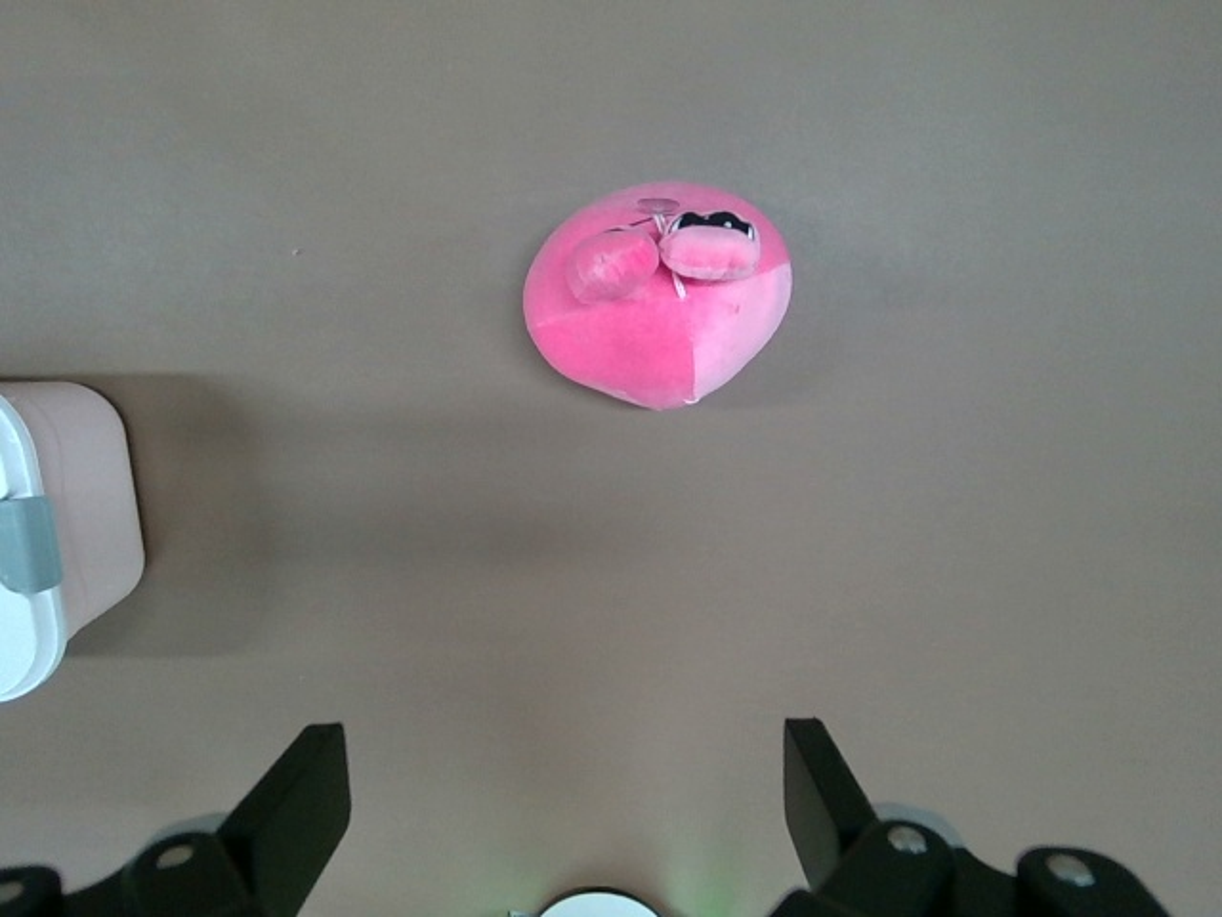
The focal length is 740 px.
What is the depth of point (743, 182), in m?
0.56
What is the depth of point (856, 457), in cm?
60.7
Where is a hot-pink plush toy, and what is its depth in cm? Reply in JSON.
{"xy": [659, 287], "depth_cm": 43.5}
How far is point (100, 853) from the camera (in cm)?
71.7
